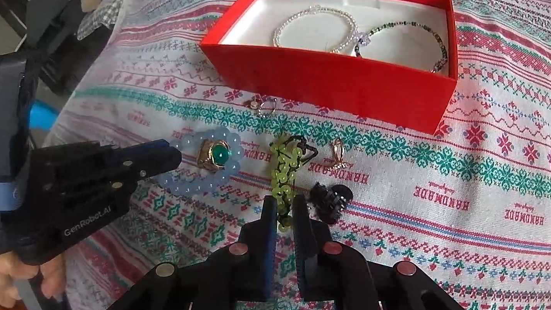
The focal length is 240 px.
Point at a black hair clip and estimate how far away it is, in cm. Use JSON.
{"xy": [331, 198], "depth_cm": 13.5}
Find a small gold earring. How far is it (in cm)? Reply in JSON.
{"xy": [338, 153], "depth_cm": 15.6}
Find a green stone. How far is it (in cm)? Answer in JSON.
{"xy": [214, 155], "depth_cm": 17.3}
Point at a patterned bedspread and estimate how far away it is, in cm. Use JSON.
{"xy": [458, 178], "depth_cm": 12.4}
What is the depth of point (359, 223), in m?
0.134
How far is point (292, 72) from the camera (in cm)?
15.2
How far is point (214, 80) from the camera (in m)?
0.231
